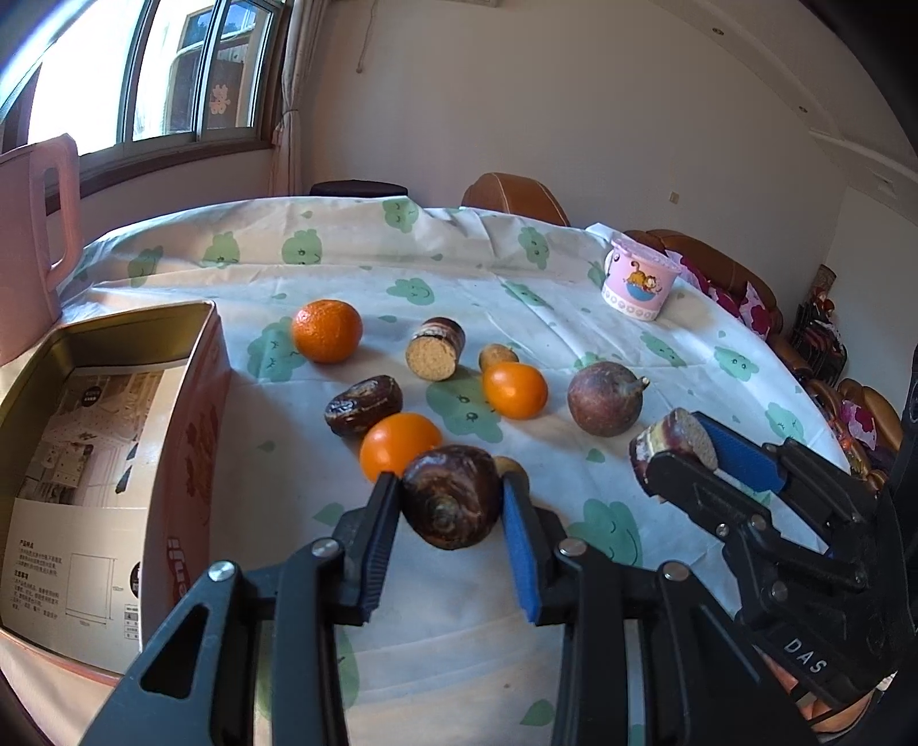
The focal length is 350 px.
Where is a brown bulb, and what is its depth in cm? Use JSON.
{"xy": [451, 502], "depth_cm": 10.7}
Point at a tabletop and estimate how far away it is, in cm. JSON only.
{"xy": [517, 298], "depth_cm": 34.9}
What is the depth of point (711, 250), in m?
2.098
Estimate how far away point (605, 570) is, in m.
0.067
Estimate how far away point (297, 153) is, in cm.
169.8
